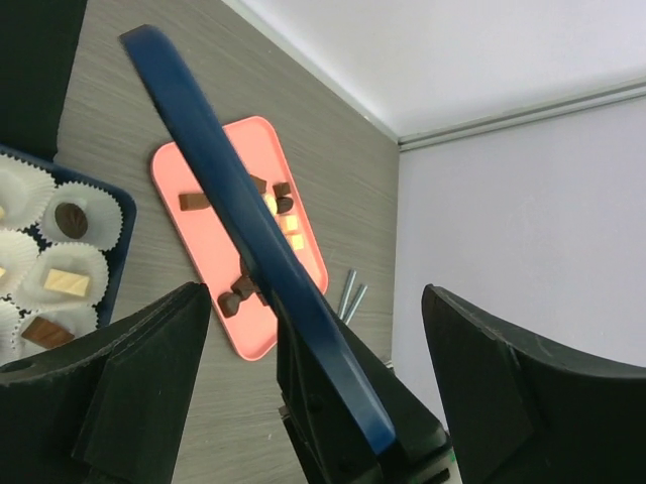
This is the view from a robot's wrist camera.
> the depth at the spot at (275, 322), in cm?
~58.8 cm
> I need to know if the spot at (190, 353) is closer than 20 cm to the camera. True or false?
true
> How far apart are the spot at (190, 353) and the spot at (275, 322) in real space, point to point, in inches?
~18.5 in
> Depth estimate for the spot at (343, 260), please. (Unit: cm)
~74.1 cm
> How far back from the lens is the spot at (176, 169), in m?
~0.476 m
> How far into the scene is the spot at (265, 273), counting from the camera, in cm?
~9.7 cm
